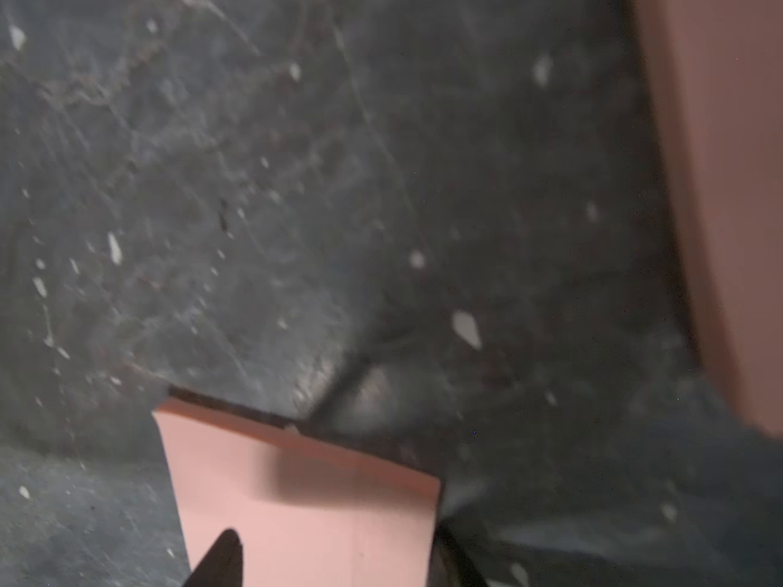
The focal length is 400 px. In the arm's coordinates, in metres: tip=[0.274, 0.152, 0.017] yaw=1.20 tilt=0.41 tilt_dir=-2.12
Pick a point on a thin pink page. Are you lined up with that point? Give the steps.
Thin pink page: pixel (332, 514)
Going straight down, the gripper lands at: (356, 522)
Gap right in the picture ~ -0.006 m
Gap up in the picture ~ 0.000 m
Picture right, in the arm's axes = (cos(yaw), sin(yaw)) = (cos(1.20), sin(1.20)) = (0.362, 0.932)
Picture up, in the arm's axes = (-sin(yaw), cos(yaw)) = (-0.932, 0.362)
Move = gap right * picture right + gap up * picture up = -0.006 * (0.362, 0.932) + 0.000 * (-0.932, 0.362) = (-0.002, -0.006) m
New position = tip + move = (0.274, 0.152) + (-0.002, -0.006) = (0.272, 0.146) m
Length of the move = sqrt((-0.002)**2 + (-0.006)**2) = 0.006 m
Lined up (within 0.02 m)? 0.006 < 0.02, so yes
